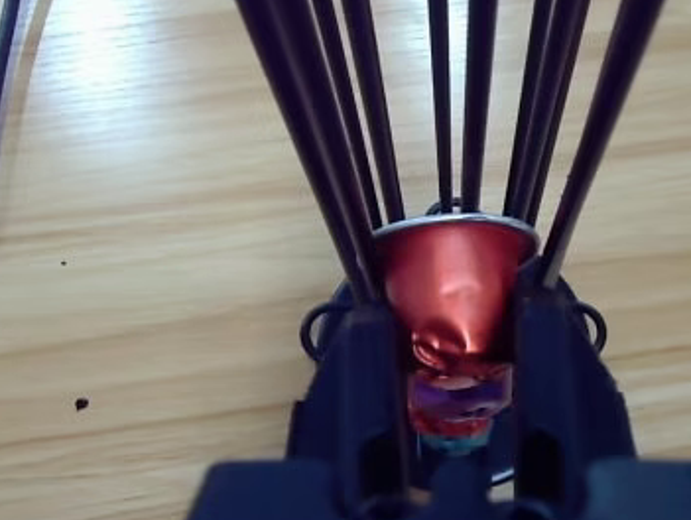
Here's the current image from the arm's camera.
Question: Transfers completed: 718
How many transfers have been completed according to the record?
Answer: 718 transfers

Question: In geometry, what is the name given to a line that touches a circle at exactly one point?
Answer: A line that touches a circle at exactly one point is called a tangent.

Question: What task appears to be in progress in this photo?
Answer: Handling a coffee capsule

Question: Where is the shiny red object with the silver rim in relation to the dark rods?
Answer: The shiny red object is between the dark rods.

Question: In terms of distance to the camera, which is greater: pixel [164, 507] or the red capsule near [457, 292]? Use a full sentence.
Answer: Out of pixel [164, 507] and the red capsule near [457, 292], the one further from the camera is pixel [164, 507].

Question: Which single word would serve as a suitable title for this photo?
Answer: Capsule

